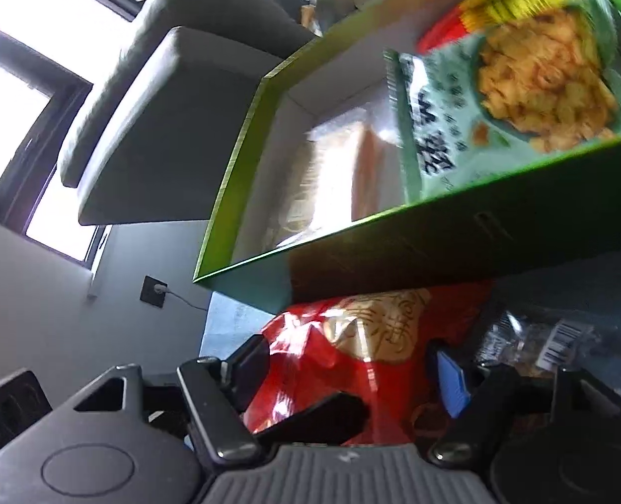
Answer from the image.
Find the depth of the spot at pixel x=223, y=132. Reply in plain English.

Maybe 56.2 centimeters.

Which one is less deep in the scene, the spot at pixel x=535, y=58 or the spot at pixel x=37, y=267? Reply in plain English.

The spot at pixel x=535, y=58, by the look of it.

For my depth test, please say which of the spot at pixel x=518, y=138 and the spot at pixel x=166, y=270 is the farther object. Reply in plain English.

The spot at pixel x=166, y=270 lies farther out.

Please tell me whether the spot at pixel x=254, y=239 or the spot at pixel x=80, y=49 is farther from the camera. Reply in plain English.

Probably the spot at pixel x=80, y=49.

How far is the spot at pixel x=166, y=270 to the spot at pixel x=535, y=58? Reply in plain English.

119.7 centimeters or so.

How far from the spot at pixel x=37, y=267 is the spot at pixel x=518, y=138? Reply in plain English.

Best guess: 113.2 centimeters.

